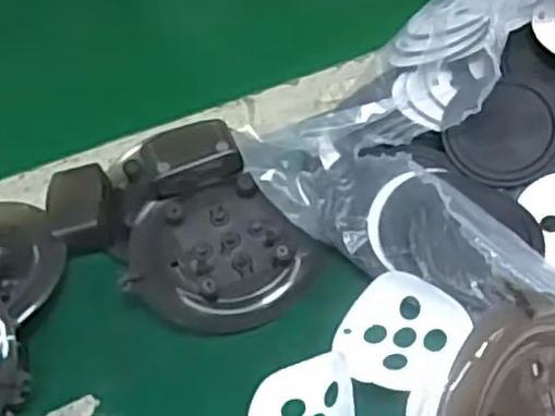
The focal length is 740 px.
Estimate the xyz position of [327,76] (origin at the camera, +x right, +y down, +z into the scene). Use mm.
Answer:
(31, -78, 441)

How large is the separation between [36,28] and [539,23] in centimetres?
64.0

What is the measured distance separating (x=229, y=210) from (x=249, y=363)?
77 millimetres

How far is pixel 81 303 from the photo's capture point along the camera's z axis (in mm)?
384

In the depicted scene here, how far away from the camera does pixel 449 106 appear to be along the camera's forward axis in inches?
14.74

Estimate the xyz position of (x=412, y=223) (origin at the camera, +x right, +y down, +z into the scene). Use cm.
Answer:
(6.1, 0.7, 33.0)

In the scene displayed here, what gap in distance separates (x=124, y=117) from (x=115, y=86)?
0.04 meters

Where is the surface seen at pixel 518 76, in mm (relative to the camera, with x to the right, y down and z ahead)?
(125, -69, 371)

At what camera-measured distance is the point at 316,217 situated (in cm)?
35.8

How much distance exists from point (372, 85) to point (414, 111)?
35 millimetres

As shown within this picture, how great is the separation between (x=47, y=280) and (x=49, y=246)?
0.02m

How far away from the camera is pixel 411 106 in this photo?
385mm

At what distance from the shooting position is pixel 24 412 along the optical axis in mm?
348

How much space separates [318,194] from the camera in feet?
1.19

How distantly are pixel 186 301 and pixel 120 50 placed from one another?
649 millimetres

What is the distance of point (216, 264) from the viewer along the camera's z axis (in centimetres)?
36.1

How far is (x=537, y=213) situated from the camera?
33.9cm

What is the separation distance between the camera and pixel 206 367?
1.131ft
